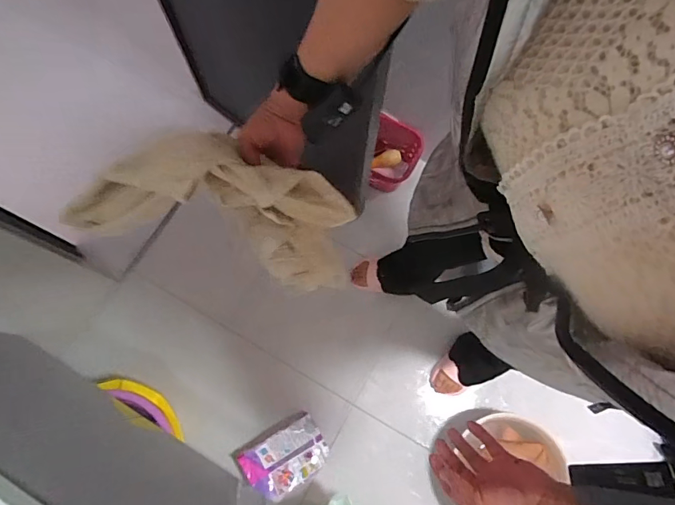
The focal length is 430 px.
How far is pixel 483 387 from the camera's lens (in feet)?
4.126

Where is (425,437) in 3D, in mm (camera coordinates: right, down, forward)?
(255, 534, 1246)

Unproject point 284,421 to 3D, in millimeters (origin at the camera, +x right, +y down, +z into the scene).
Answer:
(-154, 487, 1240)

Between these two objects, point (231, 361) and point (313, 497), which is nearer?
point (313, 497)

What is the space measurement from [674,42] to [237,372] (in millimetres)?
1304

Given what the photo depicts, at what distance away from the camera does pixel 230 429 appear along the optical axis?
1.217 m

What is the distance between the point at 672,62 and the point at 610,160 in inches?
1.61

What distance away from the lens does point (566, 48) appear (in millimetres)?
189

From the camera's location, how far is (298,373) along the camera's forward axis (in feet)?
4.352

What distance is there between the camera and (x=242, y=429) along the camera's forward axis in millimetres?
1218

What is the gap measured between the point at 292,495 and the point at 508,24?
3.952 ft

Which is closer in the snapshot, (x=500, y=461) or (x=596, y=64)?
(x=596, y=64)

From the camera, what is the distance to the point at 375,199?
1.454 metres

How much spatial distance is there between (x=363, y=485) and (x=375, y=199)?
0.867 meters

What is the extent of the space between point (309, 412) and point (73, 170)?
69.65 inches

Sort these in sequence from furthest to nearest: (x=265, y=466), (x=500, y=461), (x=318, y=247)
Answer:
(x=265, y=466)
(x=318, y=247)
(x=500, y=461)

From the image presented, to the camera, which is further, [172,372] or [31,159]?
[31,159]

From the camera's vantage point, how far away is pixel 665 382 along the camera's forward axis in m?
0.166

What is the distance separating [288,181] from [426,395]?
997mm

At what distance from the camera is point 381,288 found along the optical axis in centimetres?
131.3

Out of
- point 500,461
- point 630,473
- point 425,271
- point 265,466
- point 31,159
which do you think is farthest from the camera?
point 31,159

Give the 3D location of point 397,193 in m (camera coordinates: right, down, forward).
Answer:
(0.201, -0.196, 1.440)

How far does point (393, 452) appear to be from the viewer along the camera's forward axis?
123.4cm
